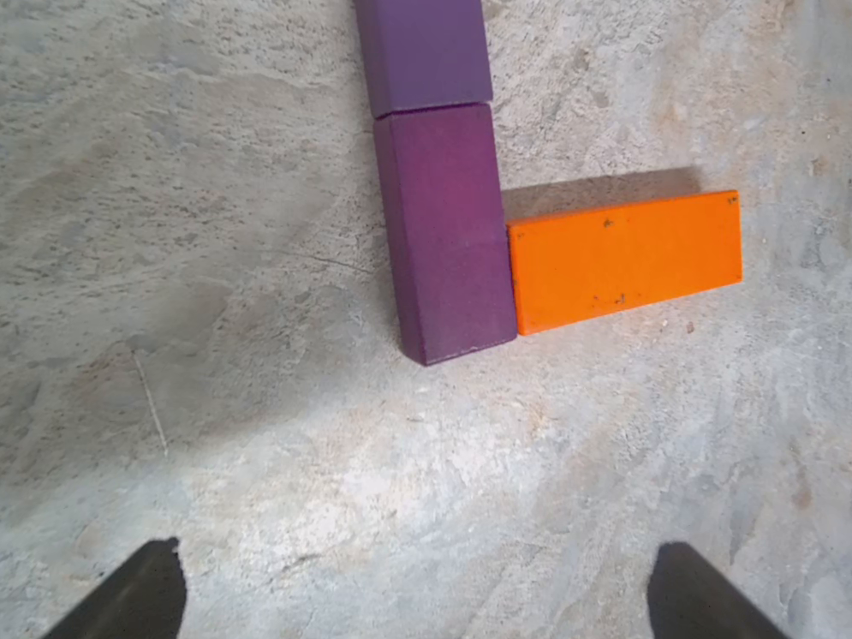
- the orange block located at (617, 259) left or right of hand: right
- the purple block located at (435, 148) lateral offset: right by 0.3 cm
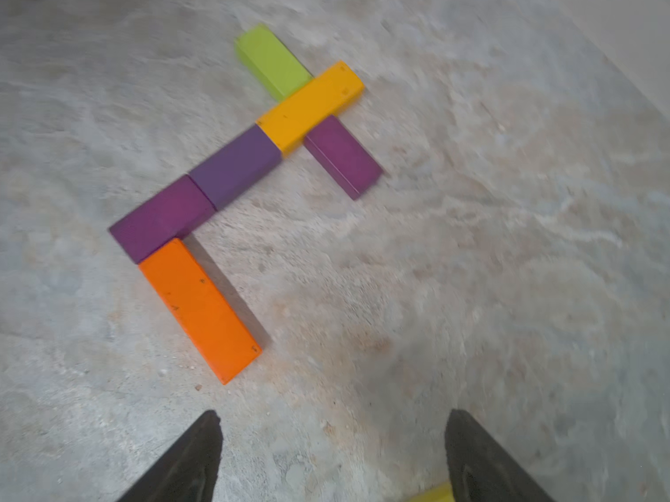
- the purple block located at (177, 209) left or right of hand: left
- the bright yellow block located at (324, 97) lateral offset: left by 1.0 cm
